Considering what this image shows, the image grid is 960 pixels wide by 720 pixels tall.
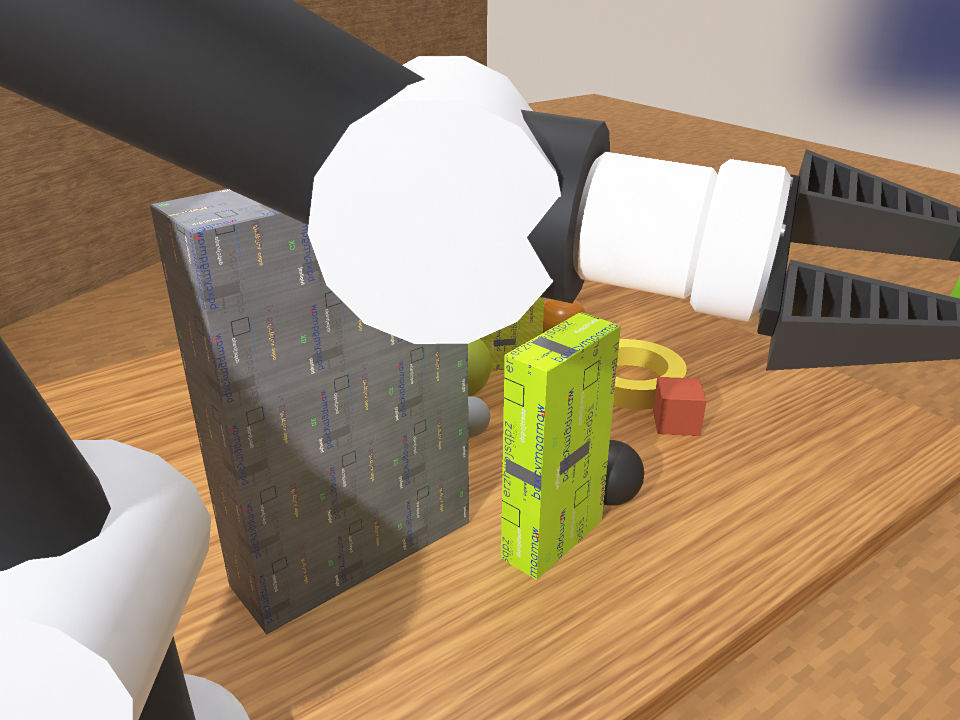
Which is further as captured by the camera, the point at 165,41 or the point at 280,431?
the point at 280,431

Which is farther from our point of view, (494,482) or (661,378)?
(661,378)

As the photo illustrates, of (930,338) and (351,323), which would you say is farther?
(351,323)

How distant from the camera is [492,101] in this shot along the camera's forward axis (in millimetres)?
317

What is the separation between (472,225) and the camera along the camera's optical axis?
316mm

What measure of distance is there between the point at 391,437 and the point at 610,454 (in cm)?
19.9

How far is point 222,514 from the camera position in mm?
552

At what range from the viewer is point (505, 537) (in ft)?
2.021

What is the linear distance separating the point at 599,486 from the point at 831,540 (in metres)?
0.199

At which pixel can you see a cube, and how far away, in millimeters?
[679, 406], 768 millimeters

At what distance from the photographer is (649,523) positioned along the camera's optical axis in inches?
26.32

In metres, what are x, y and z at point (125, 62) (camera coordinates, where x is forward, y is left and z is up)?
(0.270, 0.122, 0.102)

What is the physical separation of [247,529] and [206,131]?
0.303 m

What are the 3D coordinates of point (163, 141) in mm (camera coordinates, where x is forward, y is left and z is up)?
(295, 119, 82)

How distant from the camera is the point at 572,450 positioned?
1.919ft

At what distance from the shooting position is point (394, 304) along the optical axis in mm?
333

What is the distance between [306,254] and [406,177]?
17.6 cm

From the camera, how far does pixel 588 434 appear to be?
597 millimetres
